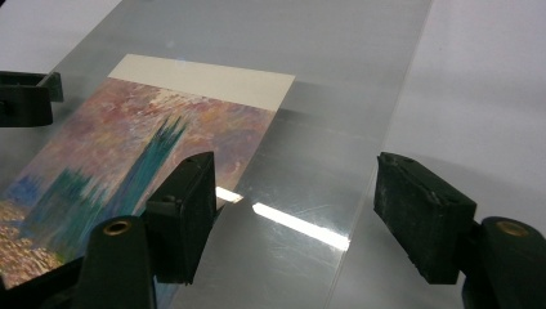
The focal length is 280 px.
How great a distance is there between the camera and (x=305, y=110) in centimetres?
15.3

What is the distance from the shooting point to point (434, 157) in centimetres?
12.1

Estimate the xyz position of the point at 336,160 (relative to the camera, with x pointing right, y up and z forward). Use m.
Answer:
(0.031, -0.003, 0.136)

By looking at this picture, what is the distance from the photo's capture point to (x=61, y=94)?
0.225 metres

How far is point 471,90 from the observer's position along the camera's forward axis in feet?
0.410

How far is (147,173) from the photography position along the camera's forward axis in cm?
12.7

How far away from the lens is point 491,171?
111mm

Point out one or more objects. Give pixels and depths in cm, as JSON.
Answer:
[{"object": "sheet", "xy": [309, 129], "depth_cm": 14.8}]

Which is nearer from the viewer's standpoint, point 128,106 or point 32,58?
point 128,106

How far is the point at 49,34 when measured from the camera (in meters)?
0.306

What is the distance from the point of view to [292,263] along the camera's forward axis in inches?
4.99

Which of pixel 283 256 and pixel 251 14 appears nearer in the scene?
pixel 283 256

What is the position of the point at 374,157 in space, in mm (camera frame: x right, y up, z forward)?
(47, -2, 130)

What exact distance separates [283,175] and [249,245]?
38 millimetres

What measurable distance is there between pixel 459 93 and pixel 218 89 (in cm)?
11.4

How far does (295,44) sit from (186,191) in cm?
13.2

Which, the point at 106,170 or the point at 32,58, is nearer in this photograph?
the point at 106,170

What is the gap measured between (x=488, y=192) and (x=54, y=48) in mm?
382
